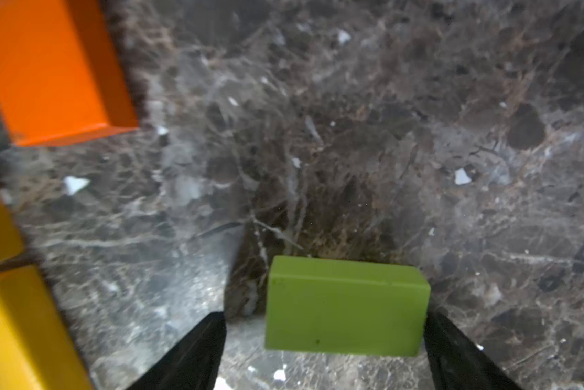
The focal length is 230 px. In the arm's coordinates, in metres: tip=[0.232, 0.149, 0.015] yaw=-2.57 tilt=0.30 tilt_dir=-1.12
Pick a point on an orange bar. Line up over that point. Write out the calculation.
Orange bar: pixel (57, 66)
Spot straight below the gripper: (324, 321)
Error right in the image ≈ -0.079 m
Error up in the image ≈ 0.086 m
Image right, in the arm's axes = (cos(yaw), sin(yaw)) = (cos(-2.57), sin(-2.57)) = (-0.841, -0.541)
Image up, in the arm's axes = (-sin(yaw), cos(yaw)) = (0.541, -0.841)
Move = error right × image right + error up × image up = -0.079 × (-0.841, -0.541) + 0.086 × (0.541, -0.841) = (0.113, -0.030) m
Target = tip + move = (0.232, 0.149) + (0.113, -0.030) = (0.345, 0.119) m
Distance to move = √(0.113² + (-0.030)²) = 0.117 m
Lined up before moving (within 0.02 m)? 0.117 ≥ 0.02, so no
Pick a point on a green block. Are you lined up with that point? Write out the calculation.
Green block: pixel (344, 306)
Spot straight below the gripper: (324, 321)
Error right in the image ≈ 0.006 m
Error up in the image ≈ 0.014 m
Image right, in the arm's axes = (cos(yaw), sin(yaw)) = (cos(-2.57), sin(-2.57)) = (-0.841, -0.541)
Image up, in the arm's axes = (-sin(yaw), cos(yaw)) = (0.541, -0.841)
Move = error right × image right + error up × image up = 0.006 × (-0.841, -0.541) + 0.014 × (0.541, -0.841) = (0.003, -0.015) m
Target = tip + move = (0.232, 0.149) + (0.003, -0.015) = (0.235, 0.134) m
Distance to move = √(0.003² + (-0.015)²) = 0.015 m
Lined up (within 0.02 m)? 0.015 < 0.02, so yes
